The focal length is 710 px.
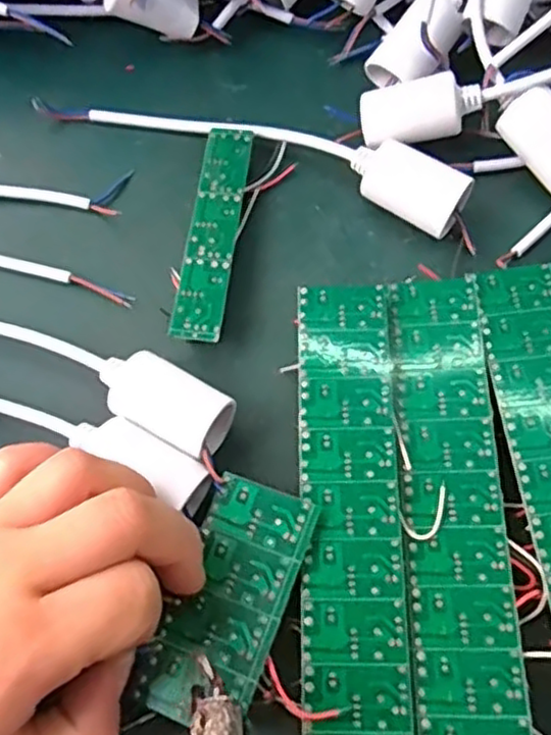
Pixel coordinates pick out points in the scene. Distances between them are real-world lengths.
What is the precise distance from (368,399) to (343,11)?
0.21 meters

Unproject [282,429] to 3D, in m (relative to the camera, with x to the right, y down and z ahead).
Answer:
(0.003, 0.025, 0.290)

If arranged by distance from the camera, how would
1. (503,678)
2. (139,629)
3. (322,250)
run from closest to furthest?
(139,629) → (503,678) → (322,250)

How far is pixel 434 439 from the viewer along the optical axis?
272 millimetres

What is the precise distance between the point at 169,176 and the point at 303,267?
0.263ft

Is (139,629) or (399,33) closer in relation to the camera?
(139,629)

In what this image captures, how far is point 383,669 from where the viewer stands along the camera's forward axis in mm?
238

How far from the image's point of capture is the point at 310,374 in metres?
0.28

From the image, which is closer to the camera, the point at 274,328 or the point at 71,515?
the point at 71,515

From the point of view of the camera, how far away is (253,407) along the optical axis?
292mm

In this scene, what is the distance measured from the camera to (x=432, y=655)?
24.2cm

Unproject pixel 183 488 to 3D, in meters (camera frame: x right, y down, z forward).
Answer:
(-0.033, 0.043, 0.250)

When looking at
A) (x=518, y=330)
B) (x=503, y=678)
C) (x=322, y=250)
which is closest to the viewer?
(x=503, y=678)

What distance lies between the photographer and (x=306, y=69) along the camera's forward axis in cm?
36.2

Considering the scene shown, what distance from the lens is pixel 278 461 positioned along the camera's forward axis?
0.28m

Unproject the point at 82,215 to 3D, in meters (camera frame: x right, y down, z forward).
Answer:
(-0.090, -0.071, 0.325)

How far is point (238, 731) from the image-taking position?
19.2cm

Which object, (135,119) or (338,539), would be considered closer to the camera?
(338,539)

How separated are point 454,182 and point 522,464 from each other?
0.399ft

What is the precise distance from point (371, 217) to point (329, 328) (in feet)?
0.24

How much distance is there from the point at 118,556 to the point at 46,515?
26 mm

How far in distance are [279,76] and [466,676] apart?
290mm

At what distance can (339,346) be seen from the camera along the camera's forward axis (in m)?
0.28
